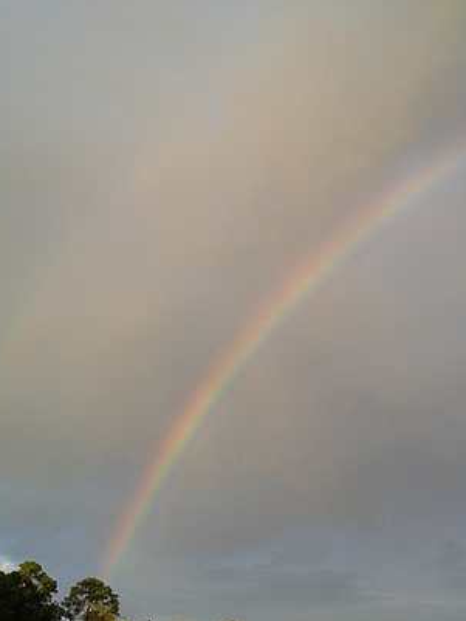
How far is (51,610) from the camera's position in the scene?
39456mm

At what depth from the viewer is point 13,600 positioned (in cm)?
3700

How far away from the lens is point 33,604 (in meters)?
38.3

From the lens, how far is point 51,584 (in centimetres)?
5749

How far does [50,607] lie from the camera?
39591 millimetres

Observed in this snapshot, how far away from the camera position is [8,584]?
3813 cm
